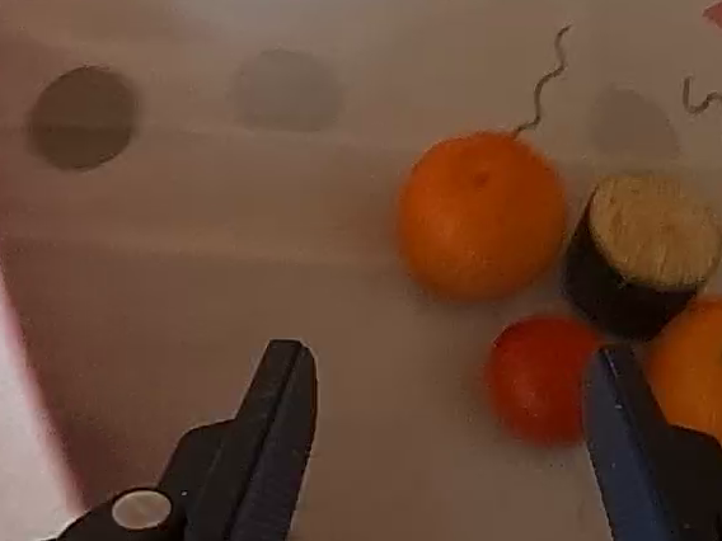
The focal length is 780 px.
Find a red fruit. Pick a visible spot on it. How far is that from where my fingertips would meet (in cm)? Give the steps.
Where the fingertips would meet: pixel (443, 360), depth ≈ 13.1 cm
Red fruit: pixel (543, 377), depth ≈ 16.1 cm
Ahead = object depth − fingertip depth = 16.1 − 13.1 = 3.0 cm
Right of the fingertips ≈ 2.1 cm
Down from the fingertips ≈ 1.2 cm
Distance = √(ahead² + right² + down²) = √(3.0² + 2.1² + 1.2²) = 3.9 cm
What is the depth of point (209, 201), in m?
0.182
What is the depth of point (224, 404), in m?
0.158
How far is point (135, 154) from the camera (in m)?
0.183
